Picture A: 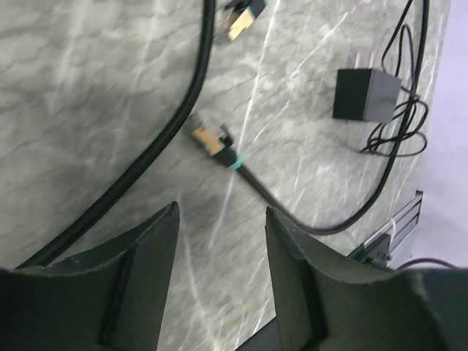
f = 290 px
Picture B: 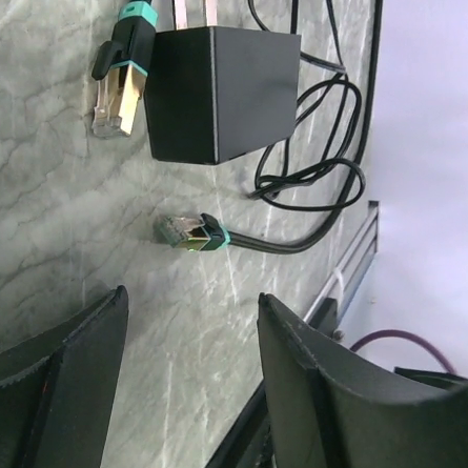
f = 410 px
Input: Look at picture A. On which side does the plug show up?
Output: right
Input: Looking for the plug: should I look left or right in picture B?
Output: left
